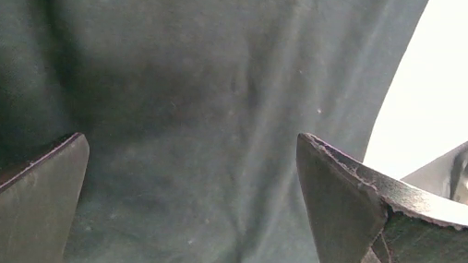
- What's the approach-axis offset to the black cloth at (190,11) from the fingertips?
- 0.048 meters.
